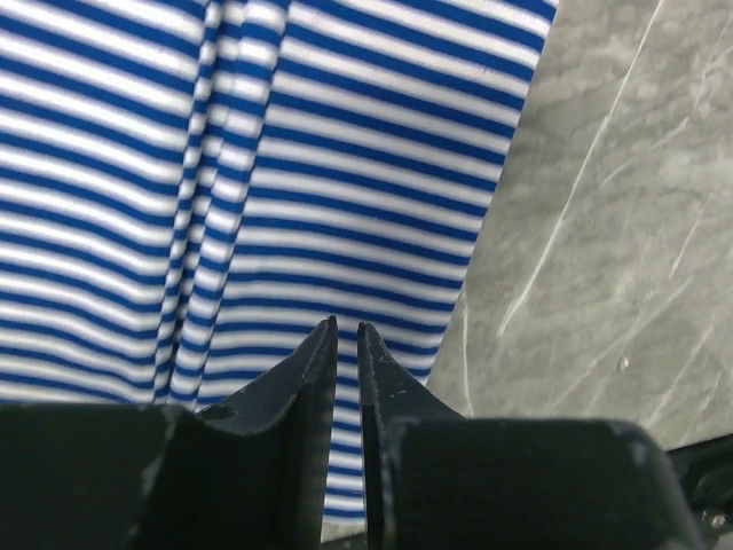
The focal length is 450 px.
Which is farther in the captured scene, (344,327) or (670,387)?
(670,387)

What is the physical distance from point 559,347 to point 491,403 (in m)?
0.042

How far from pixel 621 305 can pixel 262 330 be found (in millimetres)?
169

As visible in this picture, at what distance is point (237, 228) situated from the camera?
15.2cm

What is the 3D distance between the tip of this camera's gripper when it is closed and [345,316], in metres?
0.025

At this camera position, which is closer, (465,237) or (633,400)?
(465,237)

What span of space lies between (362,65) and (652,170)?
0.444ft

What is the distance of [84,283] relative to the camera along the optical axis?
0.146 m

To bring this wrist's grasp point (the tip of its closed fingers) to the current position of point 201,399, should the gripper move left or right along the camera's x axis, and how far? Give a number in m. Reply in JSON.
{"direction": "left", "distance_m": 0.057}

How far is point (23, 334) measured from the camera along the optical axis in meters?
0.147

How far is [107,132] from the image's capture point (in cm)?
13.1

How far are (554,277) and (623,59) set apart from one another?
0.293 ft

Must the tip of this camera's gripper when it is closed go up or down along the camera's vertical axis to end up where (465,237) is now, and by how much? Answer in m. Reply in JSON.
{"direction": "up", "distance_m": 0.033}

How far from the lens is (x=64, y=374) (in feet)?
0.513

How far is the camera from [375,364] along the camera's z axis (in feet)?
0.337

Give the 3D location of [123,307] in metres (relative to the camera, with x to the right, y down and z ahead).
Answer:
(-0.082, 0.010, 0.152)

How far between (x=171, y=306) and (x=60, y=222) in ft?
0.142

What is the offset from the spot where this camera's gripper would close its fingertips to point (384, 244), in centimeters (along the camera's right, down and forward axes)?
(1.3, -3.0, 1.7)

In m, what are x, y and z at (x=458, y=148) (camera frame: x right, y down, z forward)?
(0.033, -0.046, 0.159)

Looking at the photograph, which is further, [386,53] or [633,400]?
[633,400]

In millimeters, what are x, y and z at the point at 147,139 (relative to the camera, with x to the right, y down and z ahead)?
(-65, -42, 134)

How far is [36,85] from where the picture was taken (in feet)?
0.402

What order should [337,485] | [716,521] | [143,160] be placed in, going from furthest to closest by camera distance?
[716,521], [337,485], [143,160]

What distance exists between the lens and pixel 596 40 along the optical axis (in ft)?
0.533

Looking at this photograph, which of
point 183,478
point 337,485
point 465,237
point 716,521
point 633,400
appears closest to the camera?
point 183,478

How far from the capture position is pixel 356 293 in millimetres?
170

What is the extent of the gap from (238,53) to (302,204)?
0.050m
